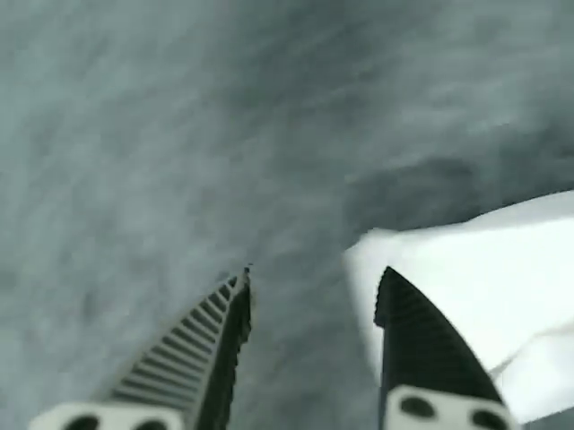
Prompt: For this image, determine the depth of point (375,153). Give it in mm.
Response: 191 mm.

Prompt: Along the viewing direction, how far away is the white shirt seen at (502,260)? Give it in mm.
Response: 205 mm.

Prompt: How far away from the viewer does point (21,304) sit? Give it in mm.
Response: 201 mm.

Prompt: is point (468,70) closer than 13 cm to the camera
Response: No.

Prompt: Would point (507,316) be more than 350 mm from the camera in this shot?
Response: No.

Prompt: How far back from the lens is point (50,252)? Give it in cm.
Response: 19.6 cm.

